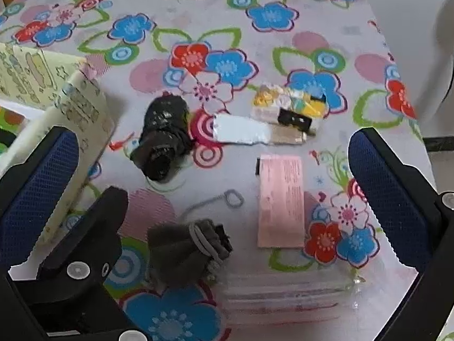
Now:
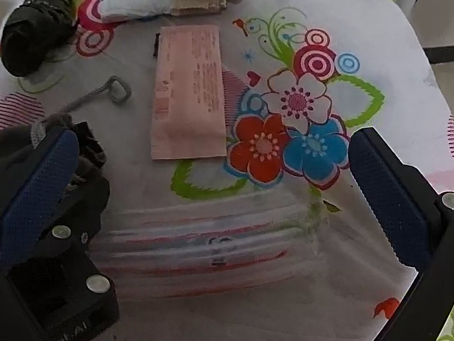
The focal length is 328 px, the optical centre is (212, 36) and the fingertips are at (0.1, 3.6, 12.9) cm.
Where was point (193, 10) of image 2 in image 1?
[284, 143]
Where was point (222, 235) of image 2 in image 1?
[300, 292]
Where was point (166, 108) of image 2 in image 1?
[268, 216]
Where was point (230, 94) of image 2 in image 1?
[307, 208]
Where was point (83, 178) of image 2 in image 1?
[222, 260]
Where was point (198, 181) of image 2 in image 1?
[285, 261]
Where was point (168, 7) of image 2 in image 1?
[266, 138]
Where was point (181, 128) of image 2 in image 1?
[278, 229]
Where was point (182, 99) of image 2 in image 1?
[279, 211]
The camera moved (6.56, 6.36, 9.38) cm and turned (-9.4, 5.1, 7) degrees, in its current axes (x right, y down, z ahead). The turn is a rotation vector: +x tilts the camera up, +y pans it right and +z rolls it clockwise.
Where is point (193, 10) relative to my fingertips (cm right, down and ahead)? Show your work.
Same point in image 1: (284, 143)
Lens distortion: too large to triangulate
Estimated depth: about 23.2 cm
Right of the camera = (x - centre x) * depth / focal length = (193 - 212) * 23.2 / 328 = -1.3 cm
Down from the camera = (y - centre y) * depth / focal length = (10 - 36) * 23.2 / 328 = -1.8 cm
Offset = (right, down, depth) - fingertips = (-1.3, -1.8, 23.2) - (0.1, 3.6, 12.9) = (-1.4, -5.4, 10.3) cm
Is that point where the fingertips would close? no
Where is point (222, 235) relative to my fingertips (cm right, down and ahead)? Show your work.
Same point in image 1: (300, 292)
Lens distortion: too large to triangulate
Estimated depth: about 13.0 cm
Right of the camera: about 0.5 cm
Down from the camera: about 9.1 cm
Offset = (right, down, depth) - fingertips = (0.5, 9.1, 13.0) - (0.1, 3.6, 12.9) = (0.4, 5.5, 0.1) cm
Is that point where the fingertips would close? no
